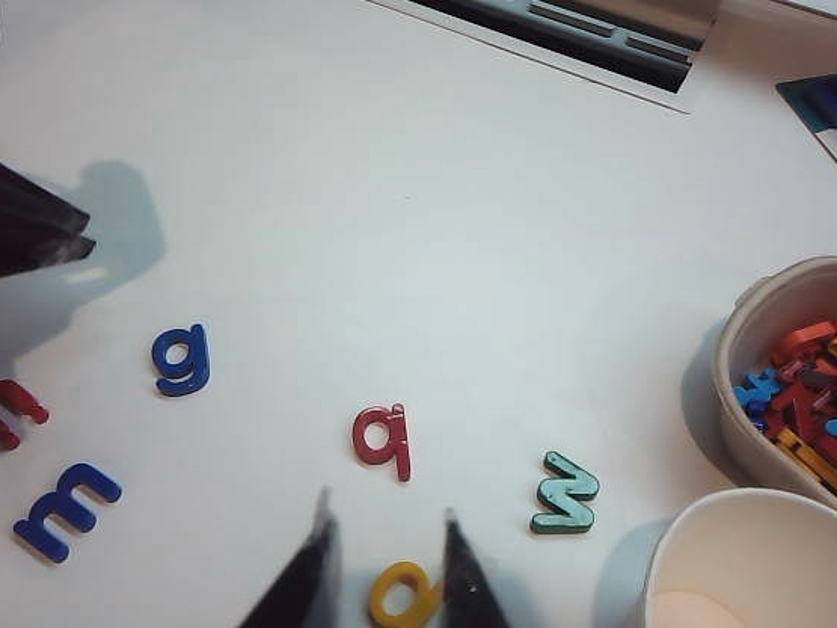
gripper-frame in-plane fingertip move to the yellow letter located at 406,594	1 centimeter left; 16 centimeters down.
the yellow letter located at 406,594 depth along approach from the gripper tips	9 centimeters.
